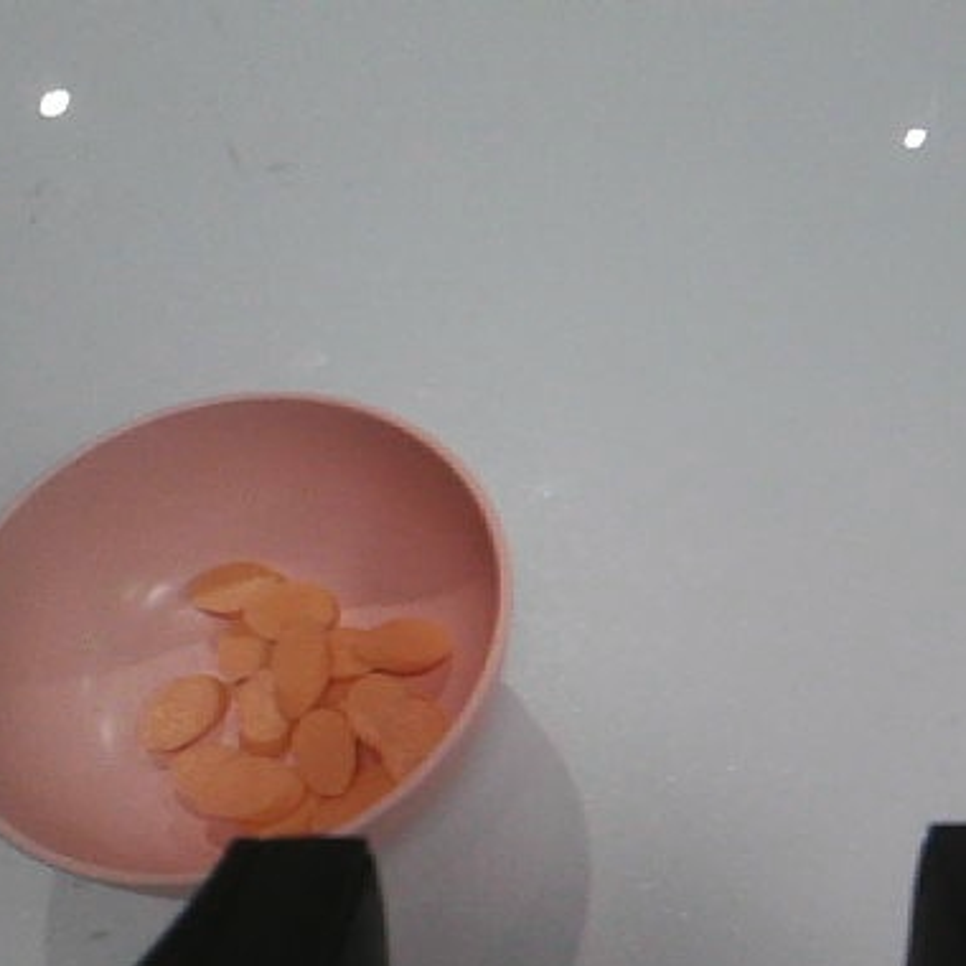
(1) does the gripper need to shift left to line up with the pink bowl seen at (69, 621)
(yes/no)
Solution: yes
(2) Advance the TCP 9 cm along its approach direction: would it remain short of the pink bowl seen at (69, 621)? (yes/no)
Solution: yes
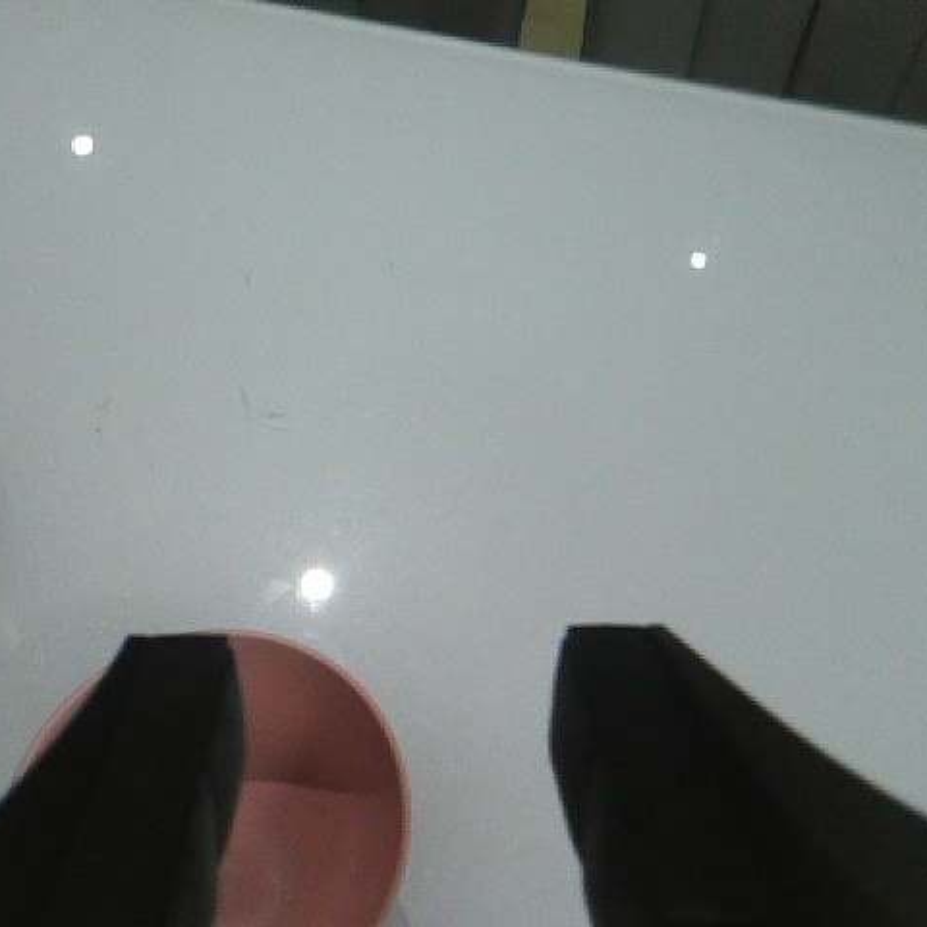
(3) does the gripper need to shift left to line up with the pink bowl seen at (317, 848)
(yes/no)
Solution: yes
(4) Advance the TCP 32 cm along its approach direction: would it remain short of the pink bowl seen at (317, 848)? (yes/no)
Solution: no
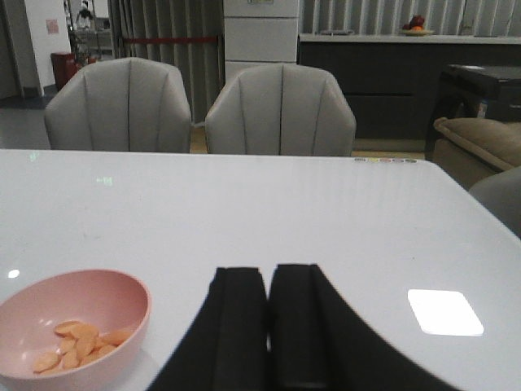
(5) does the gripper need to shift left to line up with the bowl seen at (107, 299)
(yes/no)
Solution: yes
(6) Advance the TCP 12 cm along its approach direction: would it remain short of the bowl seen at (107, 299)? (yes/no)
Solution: yes
